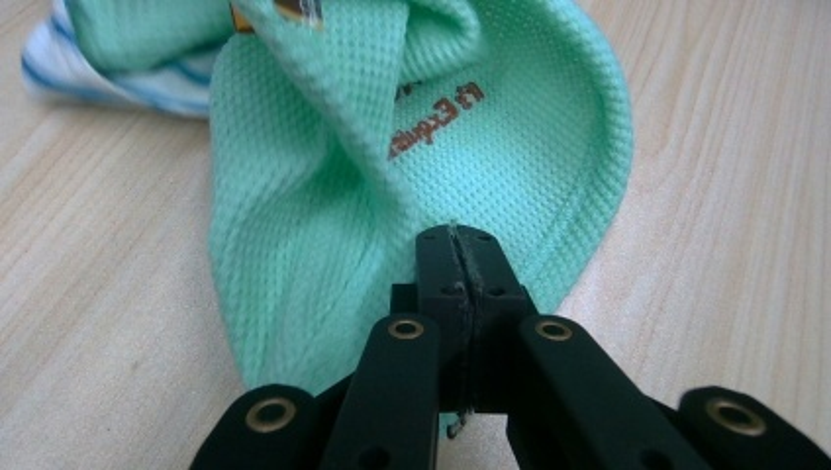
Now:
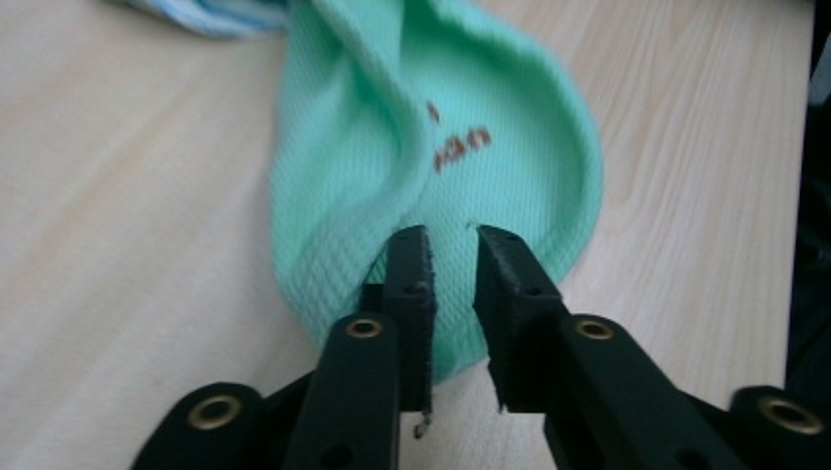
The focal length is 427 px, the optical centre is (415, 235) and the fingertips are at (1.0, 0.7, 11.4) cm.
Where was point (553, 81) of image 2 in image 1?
[570, 28]
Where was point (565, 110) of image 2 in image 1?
[585, 60]
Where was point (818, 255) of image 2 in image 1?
out of view
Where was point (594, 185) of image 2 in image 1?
[625, 133]
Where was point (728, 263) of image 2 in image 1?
[777, 220]
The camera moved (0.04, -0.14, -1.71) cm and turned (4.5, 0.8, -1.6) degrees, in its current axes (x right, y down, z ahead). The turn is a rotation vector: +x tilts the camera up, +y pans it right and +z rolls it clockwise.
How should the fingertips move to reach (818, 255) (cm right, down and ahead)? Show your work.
In image 1: out of view, so can't triangulate
Estimated depth ≈ 21.7 cm
Right of the camera ≈ 20.7 cm
Down from the camera ≈ 1.0 cm
From the fingertips = (right, down, depth) - fingertips = (20.7, 1.0, 21.7) - (1.0, 0.7, 11.4) = (19.7, 0.3, 10.3) cm
Between the fingers? no
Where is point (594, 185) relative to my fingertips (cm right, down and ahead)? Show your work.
In image 1: (625, 133)
Lens distortion: small
Without the rotation = (625, 133) rotated by (-4.5, -0.8, 1.6) degrees = (617, 174)
Parallax in x = 617 - 594 = 23 px
Pixels from centre = 617 - 415 = 202 px
Depth = (focal length × move right - pixels from centre × move ahead) / parallax = (427 × 0.04 - 202 × (-1.71)) / 23 = (17.08 - (-345.42)) / 23 = 362.5 / 23 = 15.8 cm
Right of the camera = (x - centre x) × depth / focal length = (594 - 415) × 15.8 / 427 = 6.6 cm
Down from the camera = (y - centre y) × depth / focal length = (185 - 235) × 15.8 / 427 = -1.9 cm
From the fingertips = (right, down, depth) - fingertips = (6.6, -1.9, 15.8) - (1.0, 0.7, 11.4) = (5.6, -2.6, 4.4) cm
Between the fingers? no
